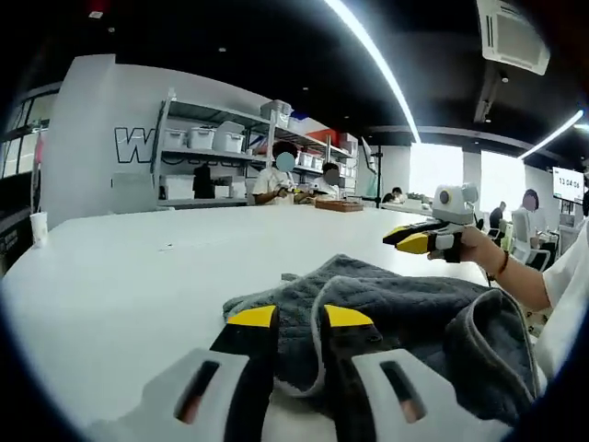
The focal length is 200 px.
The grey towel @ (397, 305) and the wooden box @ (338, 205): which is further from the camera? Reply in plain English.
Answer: As for the grey towel @ (397, 305) and the wooden box @ (338, 205), the farther away is the wooden box.
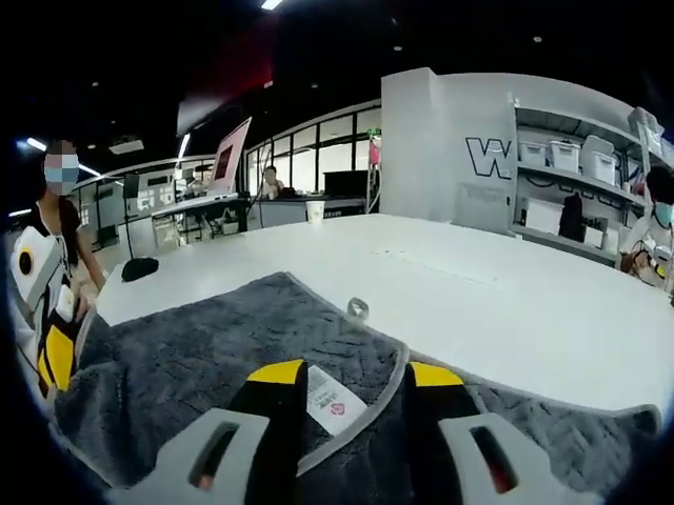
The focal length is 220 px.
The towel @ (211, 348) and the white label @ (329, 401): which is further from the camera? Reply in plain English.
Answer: As for the towel @ (211, 348) and the white label @ (329, 401), the farther away is the towel.
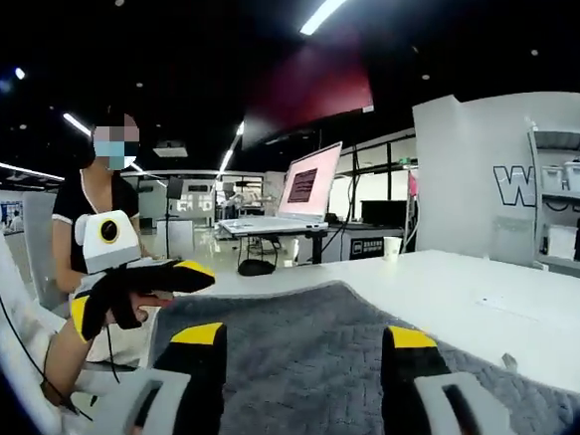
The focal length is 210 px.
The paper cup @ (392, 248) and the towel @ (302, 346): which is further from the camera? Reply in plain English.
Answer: As for the paper cup @ (392, 248) and the towel @ (302, 346), the farther away is the paper cup.
